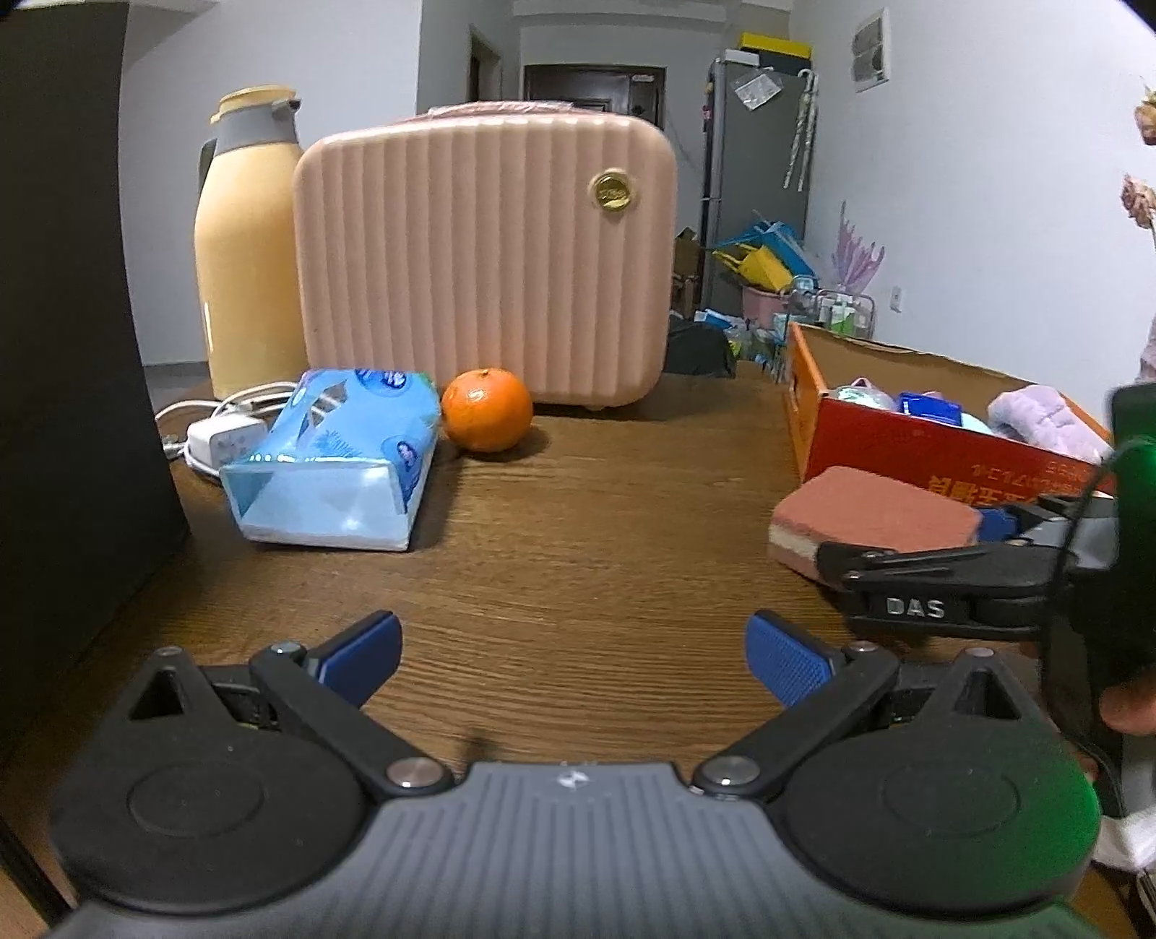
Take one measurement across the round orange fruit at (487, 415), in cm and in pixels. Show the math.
True span: about 5.8 cm
Edge pixels: (483, 368), (491, 453)
Span in the image = sqrt((491 - 483)^2 + (453 - 368)^2) = 85 px
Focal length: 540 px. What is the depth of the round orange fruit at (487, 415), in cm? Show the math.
Distance from the camera = focal length * true span / span in the image = 540 * 5.8 / 85 = 36.8 cm
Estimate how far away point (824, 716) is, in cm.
7.1
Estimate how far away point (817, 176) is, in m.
2.27
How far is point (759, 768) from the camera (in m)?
0.06
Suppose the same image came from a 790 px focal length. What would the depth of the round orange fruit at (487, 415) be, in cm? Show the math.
Distance from the camera = focal length * true span / span in the image = 790 * 5.8 / 85 = 53.9 cm
